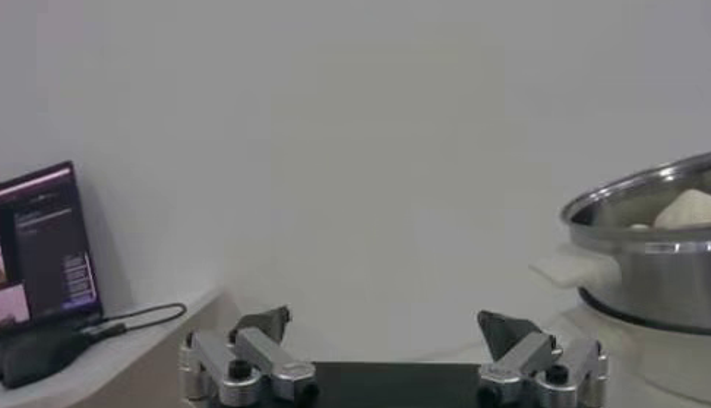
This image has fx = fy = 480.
Length of the straight line joining the surface at (688,274) and the surface at (384,103)?
(A) 6.9 cm
(B) 48.9 cm
(C) 25.4 cm
(D) 13.2 cm
=> B
Is distance camera to the surface at (190,329) smaller than 100 cm?
(A) Yes
(B) No
=> A
Estimate how far from the lens the surface at (688,274) is.
(A) 13.7 cm
(B) 29.0 cm
=> B
i need the depth for the surface at (29,256)
(A) 74.8 cm
(B) 50.3 cm
(C) 33.8 cm
=> A
Give me the depth of the surface at (329,231).
(A) 107.9 cm
(B) 73.6 cm
=> B
